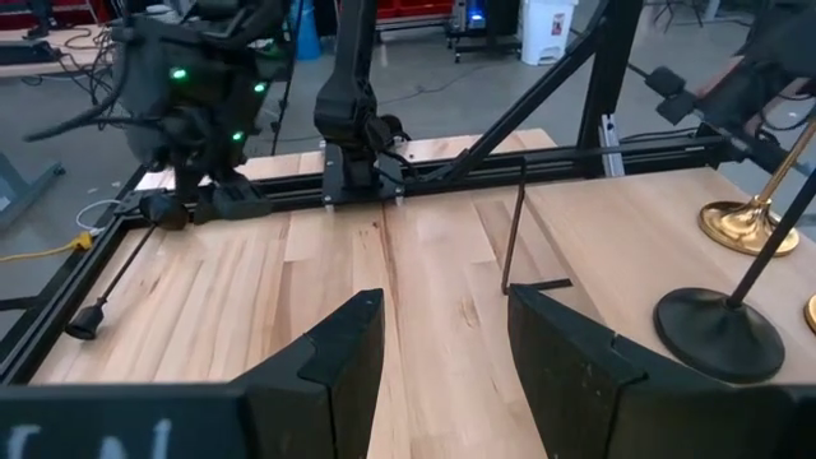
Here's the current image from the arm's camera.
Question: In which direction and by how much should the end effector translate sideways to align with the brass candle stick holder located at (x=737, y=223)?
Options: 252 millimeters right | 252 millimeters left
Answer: 252 millimeters right

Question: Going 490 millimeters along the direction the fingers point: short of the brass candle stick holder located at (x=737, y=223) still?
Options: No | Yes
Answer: No

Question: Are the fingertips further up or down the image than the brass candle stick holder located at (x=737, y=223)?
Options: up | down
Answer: down

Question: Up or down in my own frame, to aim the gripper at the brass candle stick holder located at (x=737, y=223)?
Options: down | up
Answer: down

